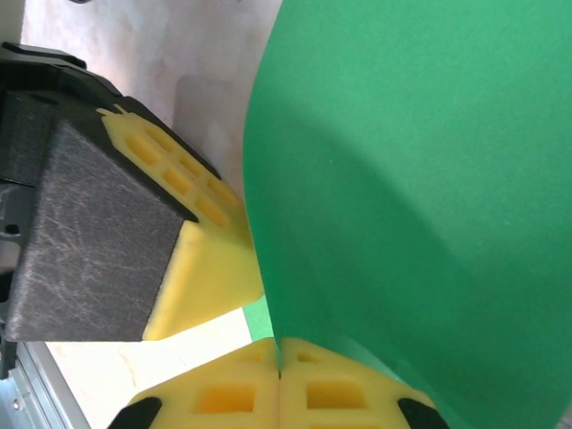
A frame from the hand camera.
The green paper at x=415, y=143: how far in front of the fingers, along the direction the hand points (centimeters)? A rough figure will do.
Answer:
2
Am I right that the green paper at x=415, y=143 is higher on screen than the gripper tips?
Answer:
yes
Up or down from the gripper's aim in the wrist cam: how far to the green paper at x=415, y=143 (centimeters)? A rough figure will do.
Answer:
5 up
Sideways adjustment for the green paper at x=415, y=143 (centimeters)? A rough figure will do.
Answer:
3 to the right
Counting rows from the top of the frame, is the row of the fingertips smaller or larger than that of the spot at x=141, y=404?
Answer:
smaller
